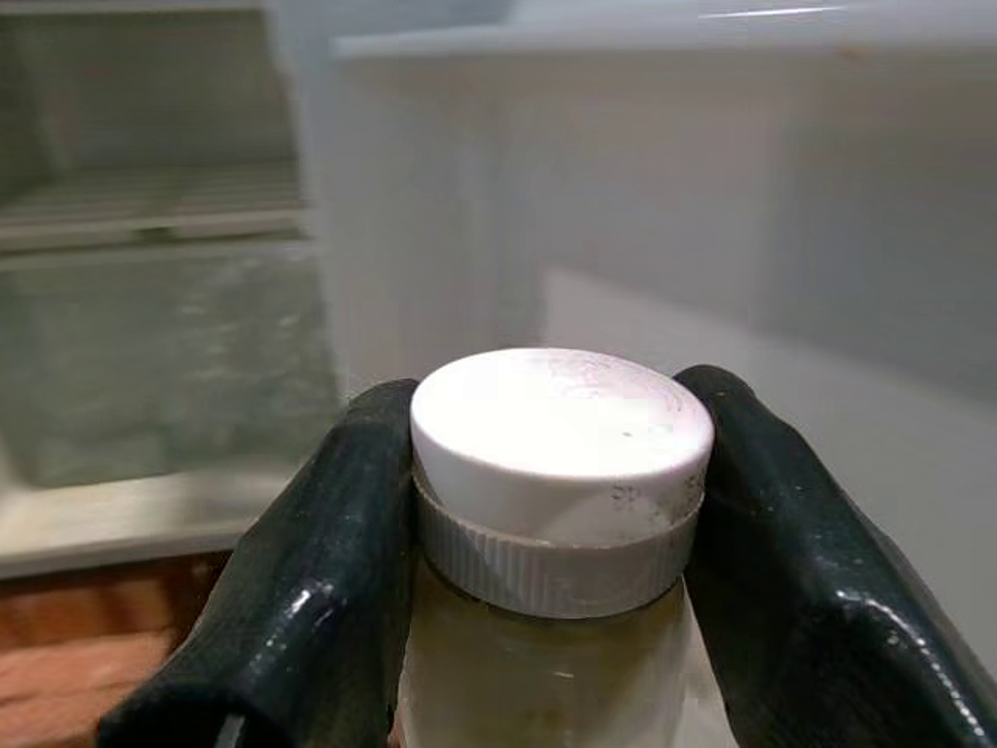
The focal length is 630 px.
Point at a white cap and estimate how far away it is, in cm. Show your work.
Position in the image: (563, 458)
Edges: (418, 483), (701, 483)
Apparent span = 701 - 418 = 283 px
Real span ≈ 3.1 cm
Depth = focal length × real span / apparent span = 630 × 3.1 / 283 = 6.9 cm
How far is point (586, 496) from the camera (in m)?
0.06
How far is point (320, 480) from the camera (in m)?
0.07
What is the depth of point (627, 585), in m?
0.07
